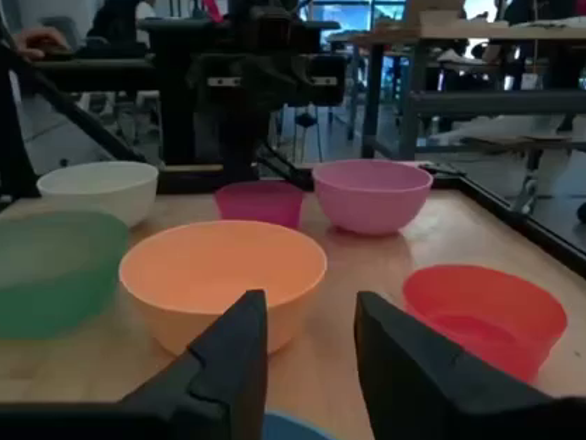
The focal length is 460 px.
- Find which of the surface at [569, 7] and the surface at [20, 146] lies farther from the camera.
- The surface at [569, 7]
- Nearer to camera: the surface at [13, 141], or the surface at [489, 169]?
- The surface at [13, 141]
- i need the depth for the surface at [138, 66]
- 40.3 inches
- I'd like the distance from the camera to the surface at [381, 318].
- 3.4 inches
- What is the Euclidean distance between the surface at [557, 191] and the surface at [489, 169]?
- 20.5 inches
